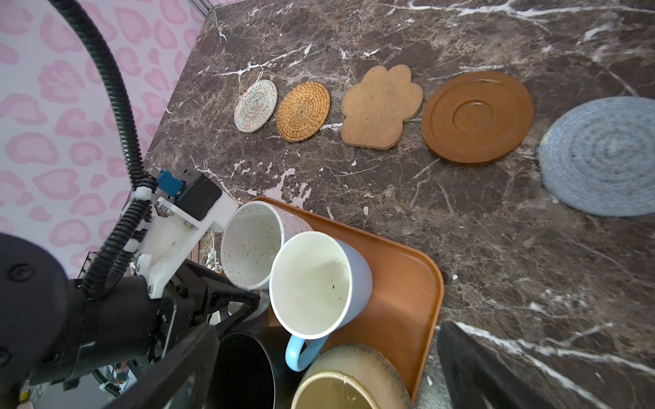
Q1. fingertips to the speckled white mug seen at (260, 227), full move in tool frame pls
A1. 77 mm left, then 64 mm down, then 180 mm forward

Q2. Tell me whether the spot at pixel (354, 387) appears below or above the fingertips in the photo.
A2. Below

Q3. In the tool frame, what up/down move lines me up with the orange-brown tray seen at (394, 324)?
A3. 136 mm down

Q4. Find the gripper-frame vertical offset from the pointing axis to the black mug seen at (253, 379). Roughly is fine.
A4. 185 mm down

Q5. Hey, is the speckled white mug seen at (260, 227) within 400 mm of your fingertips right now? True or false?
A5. True

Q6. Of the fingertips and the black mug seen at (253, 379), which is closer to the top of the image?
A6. The fingertips

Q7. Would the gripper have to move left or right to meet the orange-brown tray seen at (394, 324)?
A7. Right

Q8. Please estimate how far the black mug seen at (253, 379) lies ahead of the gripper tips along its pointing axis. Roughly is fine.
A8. 83 mm

